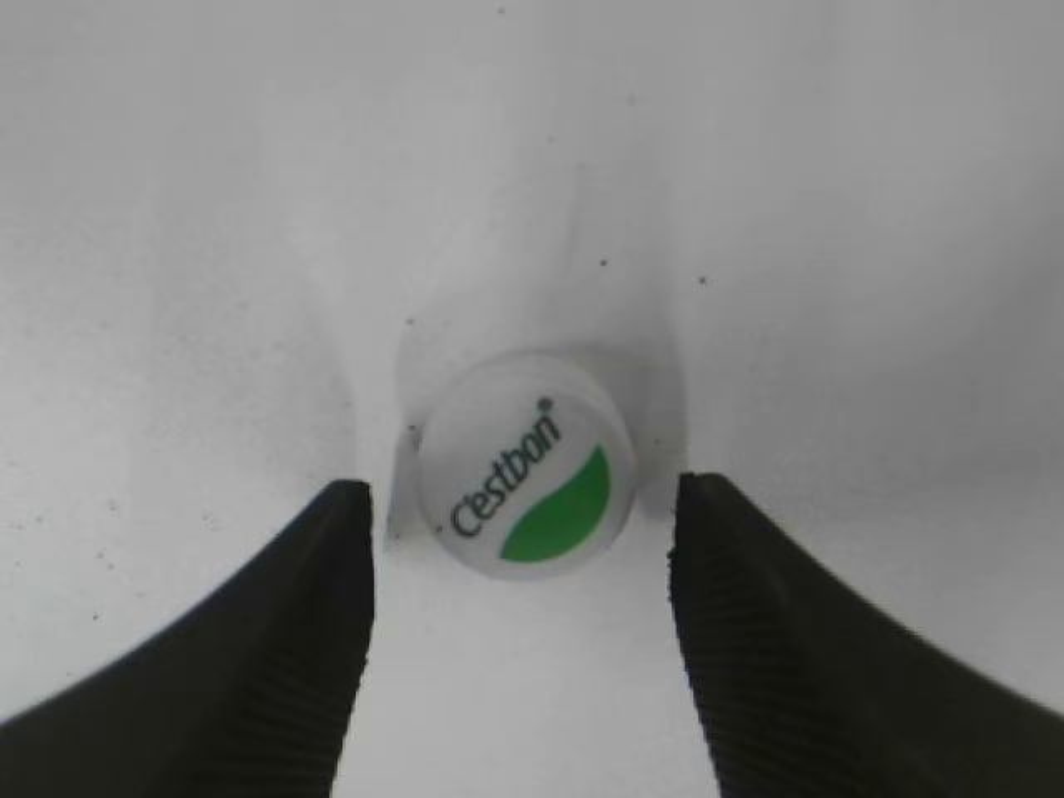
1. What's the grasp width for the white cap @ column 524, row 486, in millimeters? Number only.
29
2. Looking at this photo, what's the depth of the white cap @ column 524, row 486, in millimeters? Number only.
106
